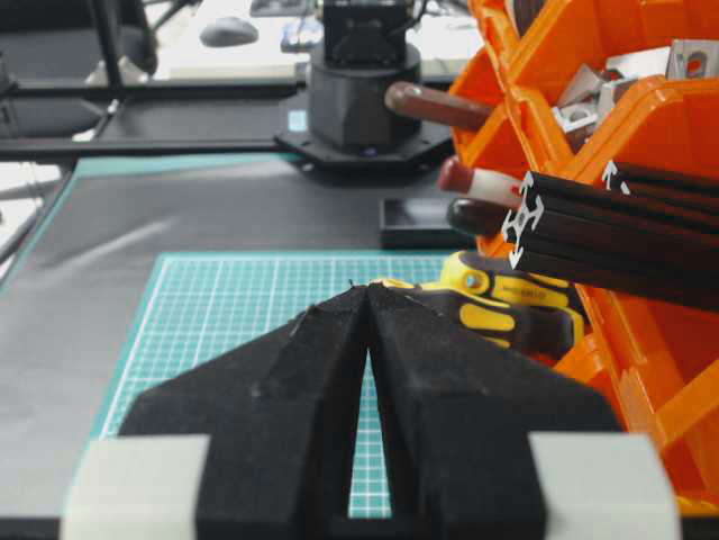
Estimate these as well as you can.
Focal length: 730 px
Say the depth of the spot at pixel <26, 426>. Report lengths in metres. 0.471 metres
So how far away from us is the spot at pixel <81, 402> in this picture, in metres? 0.487 metres
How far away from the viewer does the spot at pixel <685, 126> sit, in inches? 8.0 inches
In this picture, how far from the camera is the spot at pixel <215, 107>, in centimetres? 82.8 centimetres
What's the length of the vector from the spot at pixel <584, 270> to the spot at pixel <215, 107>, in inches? 27.3 inches
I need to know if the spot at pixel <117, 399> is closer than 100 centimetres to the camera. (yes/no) yes
